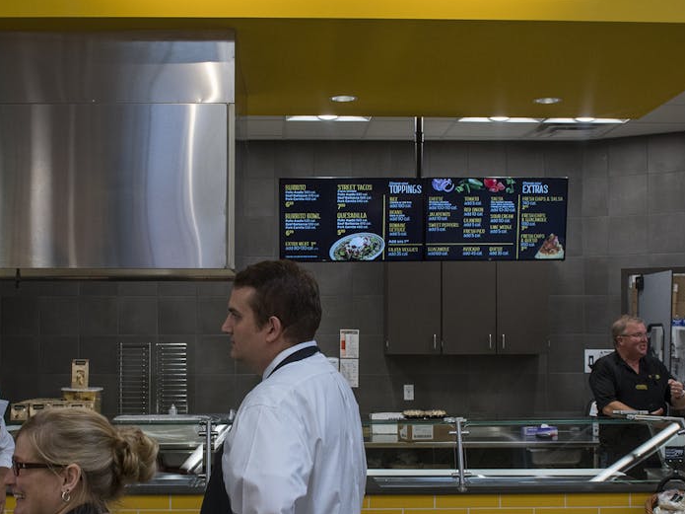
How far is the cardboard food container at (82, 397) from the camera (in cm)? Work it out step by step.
Endpoints: (61, 396), (102, 399)
True size ≈ 32.8 cm
Size in pixels = √((102 - 61)² + (399 - 396)²) = 41 px
Focal length ≈ 1060 px
Depth = focal length · true size / size in pixels = 1060 · 32.8 / 41 = 848.0 cm
